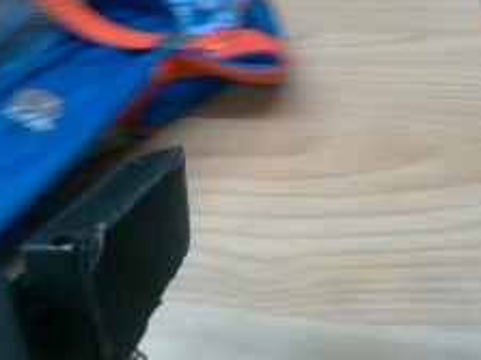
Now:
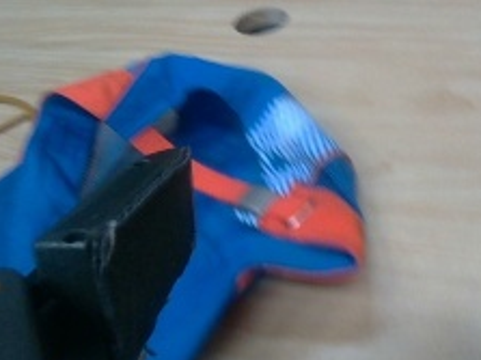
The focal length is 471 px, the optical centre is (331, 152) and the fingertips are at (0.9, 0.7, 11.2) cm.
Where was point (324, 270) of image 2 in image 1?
[249, 69]
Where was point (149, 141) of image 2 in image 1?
out of view
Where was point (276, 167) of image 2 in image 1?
[194, 21]
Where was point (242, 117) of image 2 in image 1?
out of view
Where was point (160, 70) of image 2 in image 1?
out of view
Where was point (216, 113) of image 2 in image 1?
out of view
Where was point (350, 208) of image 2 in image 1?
[274, 38]
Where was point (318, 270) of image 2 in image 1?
[242, 68]
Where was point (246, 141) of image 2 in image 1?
out of view
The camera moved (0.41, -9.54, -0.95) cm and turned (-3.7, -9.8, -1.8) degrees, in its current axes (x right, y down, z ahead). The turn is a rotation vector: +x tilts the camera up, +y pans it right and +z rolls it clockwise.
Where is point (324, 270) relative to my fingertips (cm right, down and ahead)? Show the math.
In image 1: (249, 69)
Lens distortion: small
Corrected for the turn = (249, 69) rotated by (3.7, 9.8, 1.8) degrees = (333, 37)
Shift in y = 37 - 270 = -233 px
Pixels from centre = 37 - 152 = -115 px
Depth = (focal length · move down - pixels from centre · move ahead) / shift = (471 · (-9.54) - (-115) · (-0.95)) / (-233) = (-4493.34 - 109.25) / (-233) = -4602.59 / (-233) = 19.8 cm
Right of the camera = (x - centre x) · depth / focal length = (324 - 331) · 19.8 / 471 = -0.3 cm
Down from the camera = (y - centre y) · depth / focal length = (270 - 152) · 19.8 / 471 = 5.0 cm
From the fingertips = (right, down, depth) - fingertips = (-0.3, 5.0, 19.8) - (0.9, 0.7, 11.2) = (-1.2, 4.3, 8.6) cm
Would the fingertips close on that exact spot? no
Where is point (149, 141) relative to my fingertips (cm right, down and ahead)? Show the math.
In image 1: out of view, so can't triangulate
Depth by eye ≈ 26.4 cm
Right of the camera = (x - centre x) · depth / focal length = (149 - 331) · 26.4 / 471 = -10.2 cm
Down from the camera = (y - centre y) · depth / focal length = (141 - 152) · 26.4 / 471 = -0.6 cm
From the fingertips = (right, down, depth) - fingertips = (-10.2, -0.6, 26.4) - (0.9, 0.7, 11.2) = (-11.1, -1.3, 15.2) cm
Would the fingertips close on that exact spot? no
